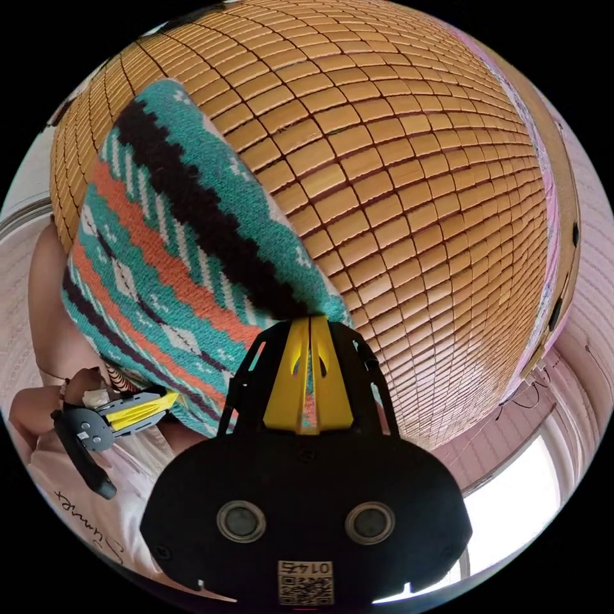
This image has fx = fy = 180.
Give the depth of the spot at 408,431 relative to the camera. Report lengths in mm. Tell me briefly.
It's about 421 millimetres away.
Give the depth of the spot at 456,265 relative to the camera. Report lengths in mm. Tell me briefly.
It's about 191 millimetres away.
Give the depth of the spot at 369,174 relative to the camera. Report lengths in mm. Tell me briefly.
It's about 139 millimetres away.
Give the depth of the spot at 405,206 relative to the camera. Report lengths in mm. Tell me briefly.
It's about 156 millimetres away.
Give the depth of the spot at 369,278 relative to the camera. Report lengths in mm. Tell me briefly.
It's about 191 millimetres away.
